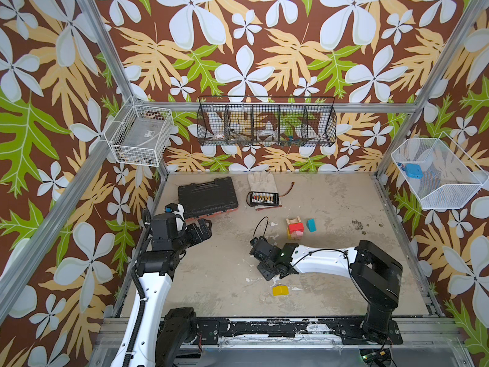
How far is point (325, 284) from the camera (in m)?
0.861
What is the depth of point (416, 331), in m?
0.769
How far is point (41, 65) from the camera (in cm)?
54.6
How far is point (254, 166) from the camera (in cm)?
123.6
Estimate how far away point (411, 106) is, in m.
0.956
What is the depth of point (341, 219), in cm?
105.2
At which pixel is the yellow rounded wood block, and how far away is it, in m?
(277, 290), 0.837 m
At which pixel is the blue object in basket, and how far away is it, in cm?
(413, 170), 87.0 cm
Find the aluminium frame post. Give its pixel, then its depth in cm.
(89, 8), 68.3 cm
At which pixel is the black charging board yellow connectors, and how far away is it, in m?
(254, 198), 1.083 m
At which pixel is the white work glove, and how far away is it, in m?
(260, 181), 1.171 m
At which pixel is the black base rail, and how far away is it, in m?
(350, 330), 0.760 m
